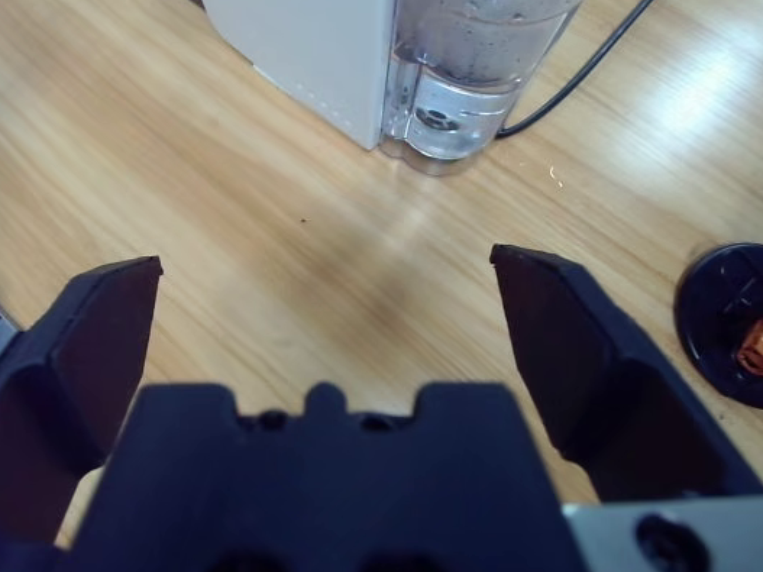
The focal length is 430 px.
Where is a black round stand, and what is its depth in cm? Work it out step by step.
Pixel: (733, 323)
Opposite edges: (723, 246), (723, 394)
Apparent size = 394 - 246 = 148 px
Physical size: about 9.9 cm
Depth = focal length * physical size / apparent size = 430 * 9.9 / 148 = 28.8 cm
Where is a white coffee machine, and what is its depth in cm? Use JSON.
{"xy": [296, 0], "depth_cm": 24.3}
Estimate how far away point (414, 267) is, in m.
0.31
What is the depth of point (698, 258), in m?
0.30
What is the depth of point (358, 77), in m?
0.26
